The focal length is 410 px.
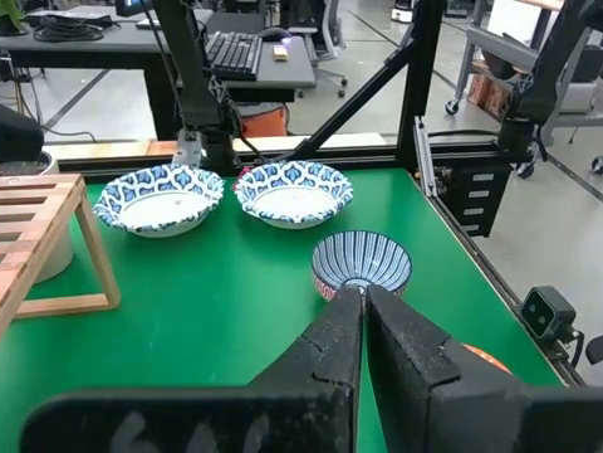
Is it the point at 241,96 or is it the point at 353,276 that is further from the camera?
the point at 241,96

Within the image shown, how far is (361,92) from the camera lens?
731 mm

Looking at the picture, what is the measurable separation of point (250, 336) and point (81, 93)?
12.096 ft

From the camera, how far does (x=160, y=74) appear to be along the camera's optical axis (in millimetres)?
1040

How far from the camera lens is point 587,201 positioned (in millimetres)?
2420

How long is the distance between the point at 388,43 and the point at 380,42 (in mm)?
112

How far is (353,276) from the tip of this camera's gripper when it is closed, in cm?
40.9

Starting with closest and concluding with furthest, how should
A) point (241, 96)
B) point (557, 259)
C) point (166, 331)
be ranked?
point (166, 331)
point (241, 96)
point (557, 259)

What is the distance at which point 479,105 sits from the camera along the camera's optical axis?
11.673 ft

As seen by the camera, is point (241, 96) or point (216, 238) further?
point (241, 96)

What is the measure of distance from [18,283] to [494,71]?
370.0 centimetres

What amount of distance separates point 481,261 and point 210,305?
0.376 metres

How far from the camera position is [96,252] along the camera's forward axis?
44.2cm

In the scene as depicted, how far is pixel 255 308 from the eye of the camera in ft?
1.592

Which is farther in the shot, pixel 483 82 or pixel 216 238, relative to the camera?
pixel 483 82

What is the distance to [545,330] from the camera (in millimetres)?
425

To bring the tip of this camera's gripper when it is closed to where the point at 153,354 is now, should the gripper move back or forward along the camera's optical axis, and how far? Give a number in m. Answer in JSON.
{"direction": "forward", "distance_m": 0.325}

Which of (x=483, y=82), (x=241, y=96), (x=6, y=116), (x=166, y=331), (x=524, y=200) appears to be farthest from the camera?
(x=483, y=82)

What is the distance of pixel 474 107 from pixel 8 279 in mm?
3881

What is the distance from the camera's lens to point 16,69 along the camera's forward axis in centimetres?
104.4

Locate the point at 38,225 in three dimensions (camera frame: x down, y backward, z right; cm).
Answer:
(0.0, -33.3, -20.8)

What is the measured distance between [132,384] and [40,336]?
130 mm

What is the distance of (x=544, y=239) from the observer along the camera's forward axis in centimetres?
209.5

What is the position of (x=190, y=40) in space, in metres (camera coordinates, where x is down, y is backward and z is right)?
(-0.254, -0.569, -0.152)

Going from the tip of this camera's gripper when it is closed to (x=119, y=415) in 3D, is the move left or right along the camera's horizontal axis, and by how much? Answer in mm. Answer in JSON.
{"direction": "left", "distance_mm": 33}

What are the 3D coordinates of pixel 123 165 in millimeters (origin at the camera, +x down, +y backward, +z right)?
(-112, -770, -326)

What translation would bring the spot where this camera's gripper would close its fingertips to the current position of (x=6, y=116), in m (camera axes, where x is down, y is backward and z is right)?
(-0.085, -0.141, -0.190)
